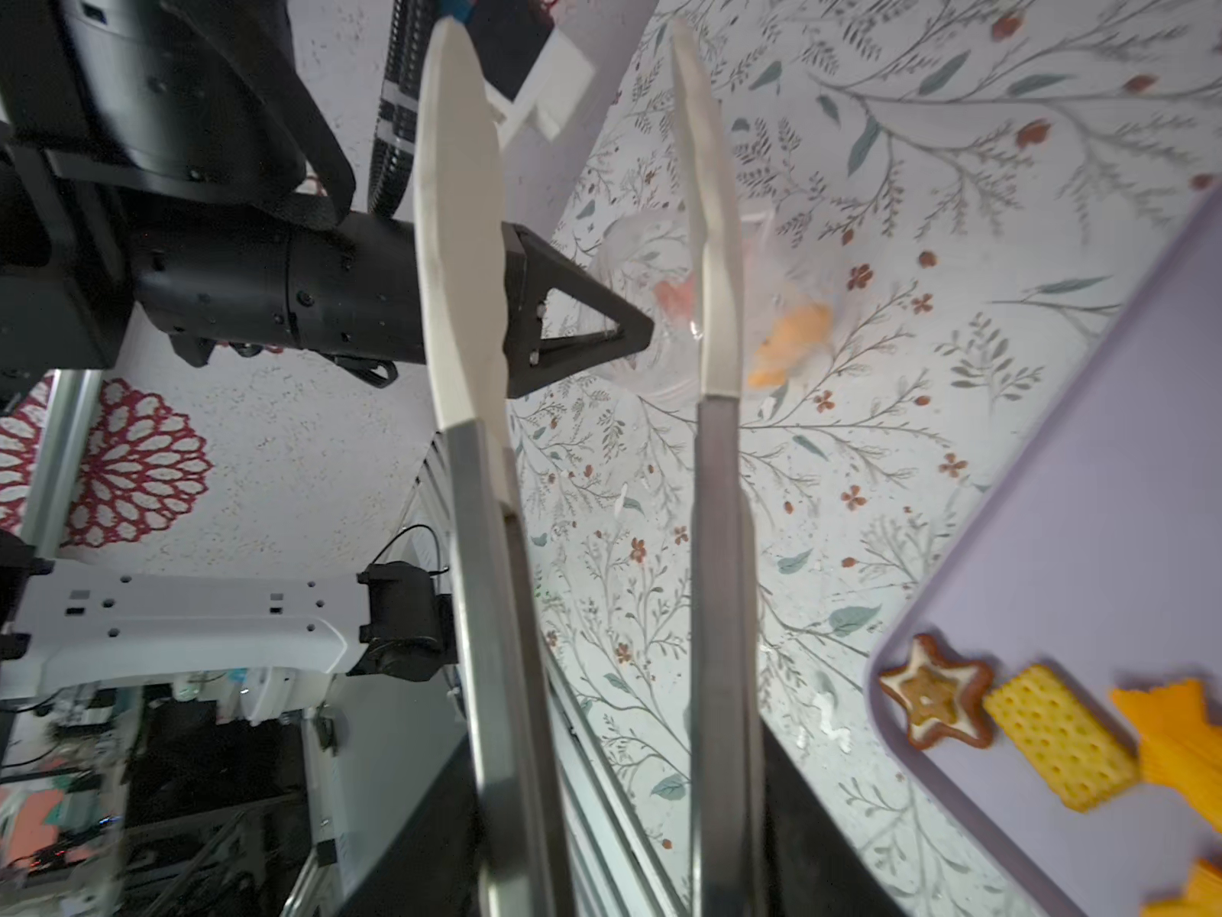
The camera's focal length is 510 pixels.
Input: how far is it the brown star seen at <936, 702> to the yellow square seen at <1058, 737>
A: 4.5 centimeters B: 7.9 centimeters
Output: A: 4.5 centimeters
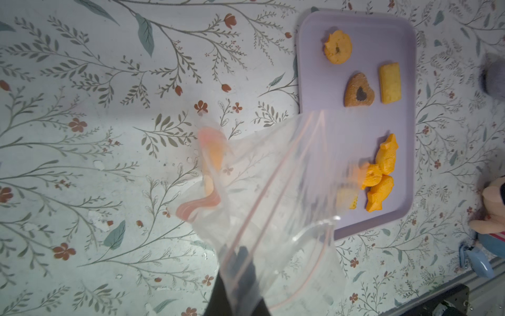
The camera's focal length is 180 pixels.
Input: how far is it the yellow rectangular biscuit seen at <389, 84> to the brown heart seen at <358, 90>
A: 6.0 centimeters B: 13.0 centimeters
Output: A: 6.0 centimeters
